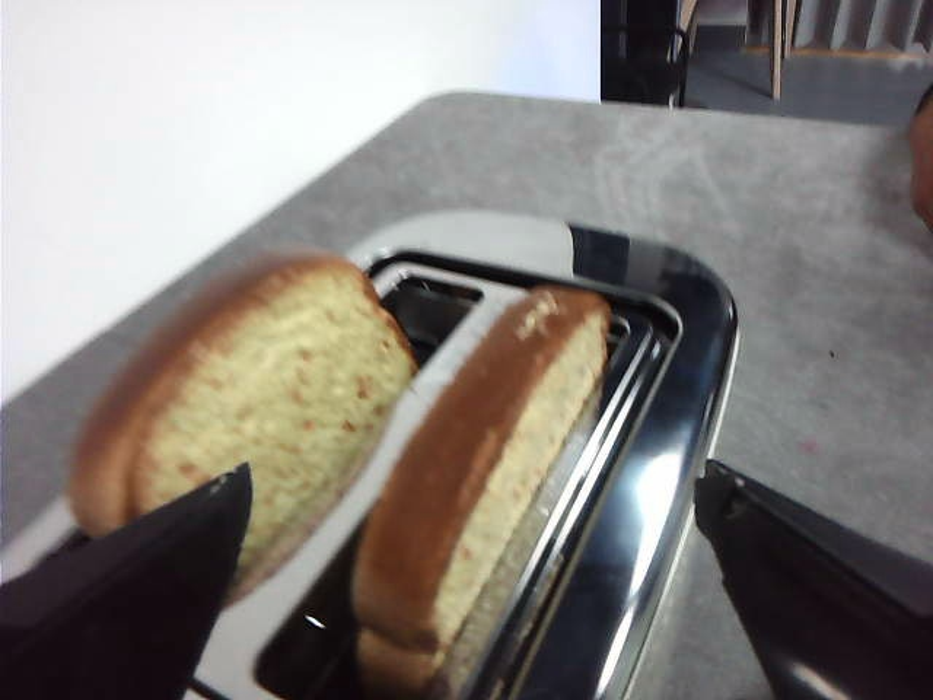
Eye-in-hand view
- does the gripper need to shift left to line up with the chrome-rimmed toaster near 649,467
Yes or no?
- no
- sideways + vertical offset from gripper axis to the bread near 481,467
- right by 0.1 cm, up by 0.2 cm
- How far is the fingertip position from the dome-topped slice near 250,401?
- 8.1 cm
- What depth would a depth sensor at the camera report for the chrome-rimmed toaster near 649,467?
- 17.7 cm
